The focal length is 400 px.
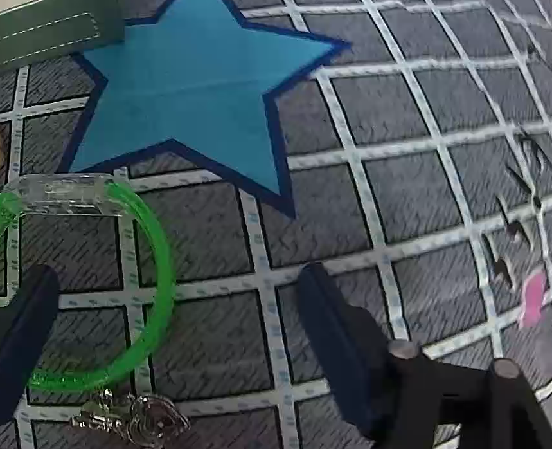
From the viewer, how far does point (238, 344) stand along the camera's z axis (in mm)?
122

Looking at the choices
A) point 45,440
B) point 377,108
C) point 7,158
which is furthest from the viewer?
point 377,108

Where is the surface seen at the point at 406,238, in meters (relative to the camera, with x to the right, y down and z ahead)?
(0.049, 0.006, 0.142)

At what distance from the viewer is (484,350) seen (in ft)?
0.440

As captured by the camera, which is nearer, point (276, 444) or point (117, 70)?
point (276, 444)

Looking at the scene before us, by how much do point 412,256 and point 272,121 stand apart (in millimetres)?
73

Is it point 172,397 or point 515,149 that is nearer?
point 172,397

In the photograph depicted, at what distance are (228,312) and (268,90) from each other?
0.285 ft

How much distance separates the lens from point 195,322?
0.400ft

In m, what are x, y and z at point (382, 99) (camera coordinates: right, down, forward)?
(0.048, -0.051, 0.160)

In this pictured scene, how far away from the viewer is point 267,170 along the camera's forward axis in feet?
0.465

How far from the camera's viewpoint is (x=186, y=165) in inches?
5.41

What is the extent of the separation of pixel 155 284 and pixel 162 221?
22 millimetres

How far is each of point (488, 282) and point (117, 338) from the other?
0.139 meters

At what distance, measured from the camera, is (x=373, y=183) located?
0.146 metres

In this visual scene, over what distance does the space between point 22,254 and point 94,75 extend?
0.262 feet

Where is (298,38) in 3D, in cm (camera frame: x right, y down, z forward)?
(1.3, -8.1, 16.3)

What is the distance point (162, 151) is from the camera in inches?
5.42

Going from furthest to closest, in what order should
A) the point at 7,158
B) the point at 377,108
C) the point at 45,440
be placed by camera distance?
the point at 377,108
the point at 7,158
the point at 45,440

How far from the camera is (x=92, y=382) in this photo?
10.1 cm

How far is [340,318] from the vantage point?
0.302 ft

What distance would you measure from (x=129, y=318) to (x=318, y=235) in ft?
0.226
